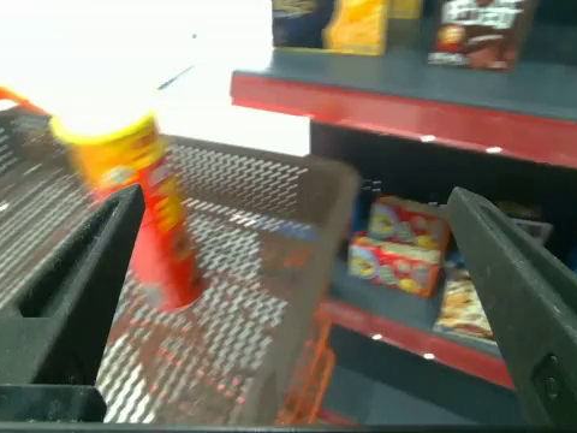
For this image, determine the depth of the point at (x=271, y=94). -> 20.6 inches.
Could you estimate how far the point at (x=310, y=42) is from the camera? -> 22.3 inches.
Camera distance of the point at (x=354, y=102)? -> 19.2 inches.
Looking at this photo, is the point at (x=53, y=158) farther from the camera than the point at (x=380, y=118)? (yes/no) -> Yes.
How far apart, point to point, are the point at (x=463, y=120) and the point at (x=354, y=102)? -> 4.8 inches.
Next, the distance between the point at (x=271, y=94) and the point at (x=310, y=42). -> 4.3 inches.
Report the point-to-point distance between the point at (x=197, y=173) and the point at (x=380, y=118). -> 9.4 inches.
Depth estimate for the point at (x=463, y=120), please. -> 17.6 inches.
